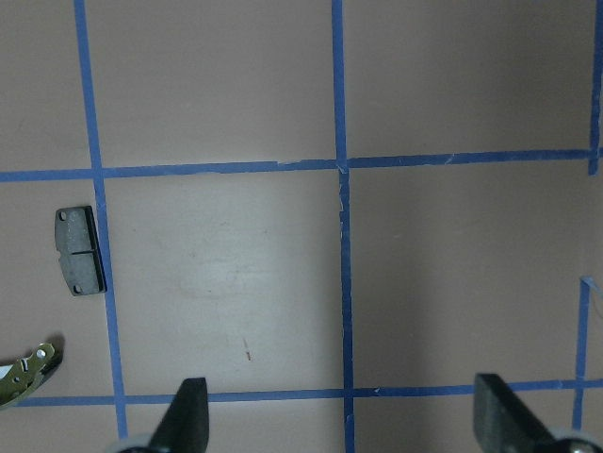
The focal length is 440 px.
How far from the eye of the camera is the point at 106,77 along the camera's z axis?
0.416 meters

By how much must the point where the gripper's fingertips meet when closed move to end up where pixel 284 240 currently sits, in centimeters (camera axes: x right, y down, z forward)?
(-3.2, -4.6, 27.6)

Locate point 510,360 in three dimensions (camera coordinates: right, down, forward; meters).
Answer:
(0.213, 0.136, 0.452)

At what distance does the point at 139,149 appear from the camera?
1.395 feet

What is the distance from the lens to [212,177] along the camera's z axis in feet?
1.405

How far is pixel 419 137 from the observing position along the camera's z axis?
42.1cm

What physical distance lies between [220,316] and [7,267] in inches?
8.76

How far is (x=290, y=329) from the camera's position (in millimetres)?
450

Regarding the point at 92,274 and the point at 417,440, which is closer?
the point at 92,274

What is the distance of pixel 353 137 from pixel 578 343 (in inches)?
12.34

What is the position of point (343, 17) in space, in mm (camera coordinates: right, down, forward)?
(37, -196, 406)

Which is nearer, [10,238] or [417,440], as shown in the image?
[10,238]

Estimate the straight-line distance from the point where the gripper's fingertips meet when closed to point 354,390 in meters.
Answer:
0.322

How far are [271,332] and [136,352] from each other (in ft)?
0.470

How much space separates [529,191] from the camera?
0.427 m

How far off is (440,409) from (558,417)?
0.412 ft

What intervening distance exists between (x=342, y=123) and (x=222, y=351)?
0.261 m

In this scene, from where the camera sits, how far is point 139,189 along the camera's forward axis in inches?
16.95

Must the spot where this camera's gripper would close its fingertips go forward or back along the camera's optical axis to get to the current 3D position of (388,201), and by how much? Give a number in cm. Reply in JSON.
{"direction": "forward", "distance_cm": 27.0}

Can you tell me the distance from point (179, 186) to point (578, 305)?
16.46 inches

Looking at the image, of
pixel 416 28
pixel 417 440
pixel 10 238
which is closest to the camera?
pixel 416 28

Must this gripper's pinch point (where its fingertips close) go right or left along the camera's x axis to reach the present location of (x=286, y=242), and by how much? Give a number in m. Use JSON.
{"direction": "left", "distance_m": 0.030}

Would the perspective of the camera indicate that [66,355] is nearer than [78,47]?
No

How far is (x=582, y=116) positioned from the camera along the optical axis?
1.364 feet

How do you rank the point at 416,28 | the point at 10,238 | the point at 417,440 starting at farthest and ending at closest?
the point at 417,440
the point at 10,238
the point at 416,28

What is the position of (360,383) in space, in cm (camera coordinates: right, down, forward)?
(5.9, 16.3, 45.8)

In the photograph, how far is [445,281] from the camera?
441 millimetres
